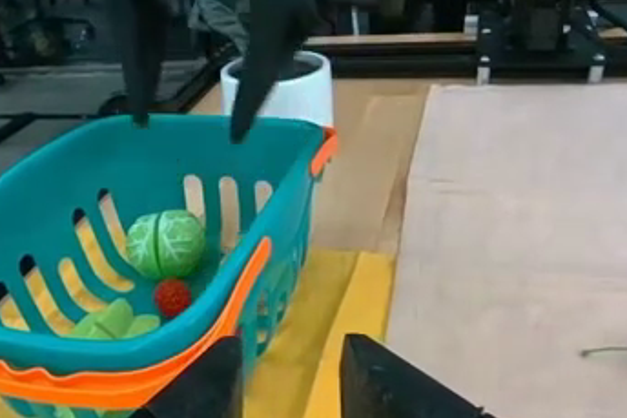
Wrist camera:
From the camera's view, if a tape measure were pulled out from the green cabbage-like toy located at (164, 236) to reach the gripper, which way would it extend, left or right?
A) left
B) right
B) right
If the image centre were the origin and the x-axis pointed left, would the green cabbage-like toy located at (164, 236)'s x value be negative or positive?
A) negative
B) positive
B) positive
